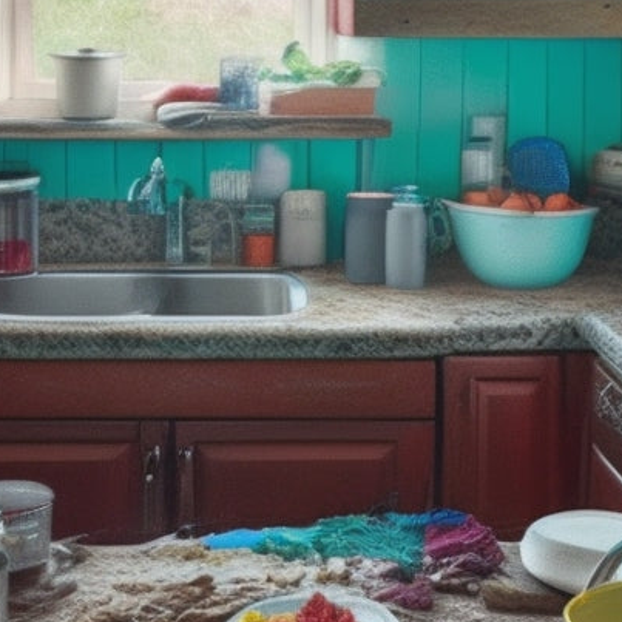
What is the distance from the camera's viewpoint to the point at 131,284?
4532 millimetres

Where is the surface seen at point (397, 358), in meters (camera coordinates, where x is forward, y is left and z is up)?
(3.80, -0.18, -0.10)

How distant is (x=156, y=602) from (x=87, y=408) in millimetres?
1690

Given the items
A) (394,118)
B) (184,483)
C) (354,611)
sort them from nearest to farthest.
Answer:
(354,611) → (184,483) → (394,118)

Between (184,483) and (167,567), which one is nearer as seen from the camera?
(167,567)

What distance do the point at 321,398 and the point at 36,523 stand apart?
163cm

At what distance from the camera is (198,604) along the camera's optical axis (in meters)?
2.13

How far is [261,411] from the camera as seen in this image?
380cm

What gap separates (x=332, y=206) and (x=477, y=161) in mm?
389

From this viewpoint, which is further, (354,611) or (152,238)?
(152,238)

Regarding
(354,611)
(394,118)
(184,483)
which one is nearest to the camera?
(354,611)

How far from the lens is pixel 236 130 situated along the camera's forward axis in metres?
4.39

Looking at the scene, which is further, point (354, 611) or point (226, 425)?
point (226, 425)

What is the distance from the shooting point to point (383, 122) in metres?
4.42

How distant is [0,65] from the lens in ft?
15.3

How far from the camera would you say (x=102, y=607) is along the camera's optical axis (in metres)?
2.13

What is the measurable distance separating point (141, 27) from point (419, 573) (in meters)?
2.70

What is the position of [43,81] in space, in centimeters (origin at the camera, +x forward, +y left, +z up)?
(468, 68, 59)

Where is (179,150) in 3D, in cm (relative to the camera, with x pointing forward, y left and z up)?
(457, 33, 40)

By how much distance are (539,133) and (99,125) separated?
1.11 meters

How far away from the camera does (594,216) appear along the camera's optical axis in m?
4.41

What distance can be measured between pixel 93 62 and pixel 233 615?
8.42 ft

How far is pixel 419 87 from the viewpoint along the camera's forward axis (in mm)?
4598
